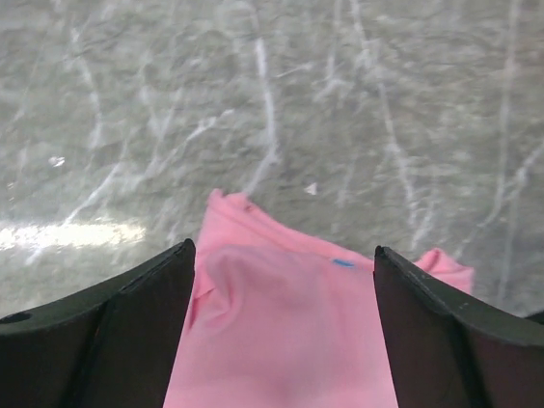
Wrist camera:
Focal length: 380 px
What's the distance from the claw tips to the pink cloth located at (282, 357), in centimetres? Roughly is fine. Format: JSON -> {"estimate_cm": 13}
